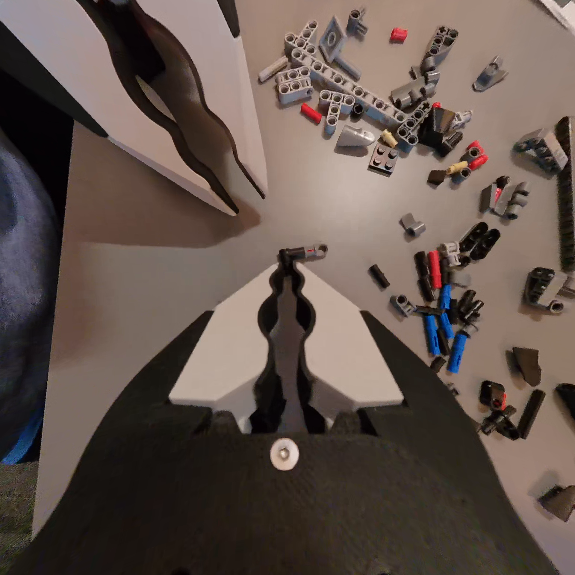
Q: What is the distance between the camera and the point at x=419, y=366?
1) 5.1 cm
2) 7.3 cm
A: 2
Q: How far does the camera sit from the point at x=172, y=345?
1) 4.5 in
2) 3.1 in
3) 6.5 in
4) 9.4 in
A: 2
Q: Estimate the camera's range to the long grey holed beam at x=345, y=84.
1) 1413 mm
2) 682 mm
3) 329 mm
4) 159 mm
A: 4
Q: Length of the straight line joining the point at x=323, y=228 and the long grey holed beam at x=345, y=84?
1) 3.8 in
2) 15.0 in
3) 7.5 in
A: 1
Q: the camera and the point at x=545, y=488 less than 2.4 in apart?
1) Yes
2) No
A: 2
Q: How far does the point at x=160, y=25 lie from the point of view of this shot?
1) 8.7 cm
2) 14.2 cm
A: 1
